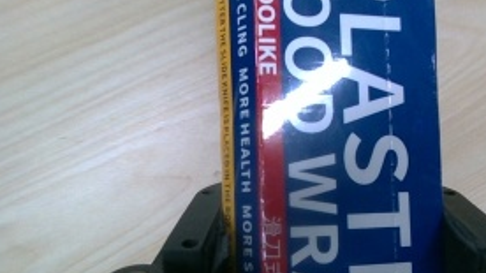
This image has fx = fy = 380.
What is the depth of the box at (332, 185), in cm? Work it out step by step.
True size ≈ 4.8 cm
Edges: (224, 189), (438, 182)
Size in the image = √((438 - 224)² + (189 - 182)²) = 214 px
Depth = focal length × true size / size in the image = 380 × 4.8 / 214 = 8.5 cm
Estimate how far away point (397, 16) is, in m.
0.086
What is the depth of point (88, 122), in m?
0.185
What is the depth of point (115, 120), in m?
0.187
